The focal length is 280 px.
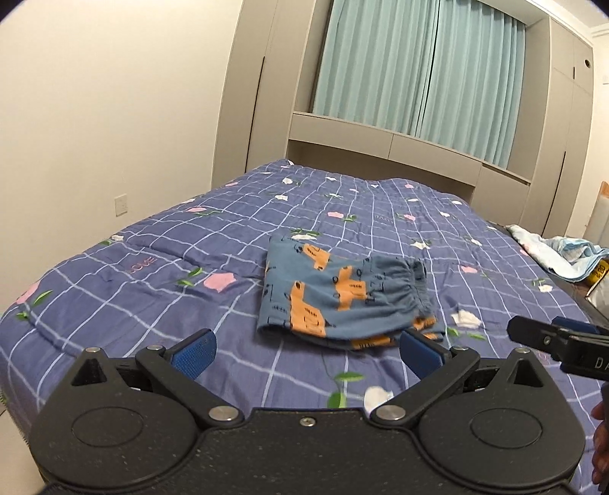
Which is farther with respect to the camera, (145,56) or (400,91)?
(400,91)

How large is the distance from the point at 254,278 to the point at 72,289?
0.245 m

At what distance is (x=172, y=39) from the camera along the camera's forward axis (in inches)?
41.18

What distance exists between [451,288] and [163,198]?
62.24 inches

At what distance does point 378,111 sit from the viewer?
80.81 inches

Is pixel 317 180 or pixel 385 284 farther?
pixel 317 180

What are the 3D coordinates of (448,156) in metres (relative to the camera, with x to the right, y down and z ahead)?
(0.950, -0.729, 1.688)

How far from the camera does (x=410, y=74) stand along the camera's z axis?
6.107 ft

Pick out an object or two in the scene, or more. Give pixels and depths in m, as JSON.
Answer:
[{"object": "purple checked floral quilt", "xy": [152, 244], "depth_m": 0.407}, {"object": "crumpled light-blue cloth", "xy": [552, 251], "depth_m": 0.926}]

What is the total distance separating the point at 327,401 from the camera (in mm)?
222

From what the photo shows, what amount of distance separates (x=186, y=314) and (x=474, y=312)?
0.393 metres

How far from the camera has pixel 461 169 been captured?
170.4cm

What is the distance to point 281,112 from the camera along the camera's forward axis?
1755 mm

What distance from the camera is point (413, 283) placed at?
349 millimetres

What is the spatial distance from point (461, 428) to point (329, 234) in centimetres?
54.4

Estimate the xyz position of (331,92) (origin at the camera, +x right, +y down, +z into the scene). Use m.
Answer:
(0.189, -1.405, 2.053)

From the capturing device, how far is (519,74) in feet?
5.218

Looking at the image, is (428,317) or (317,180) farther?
(317,180)
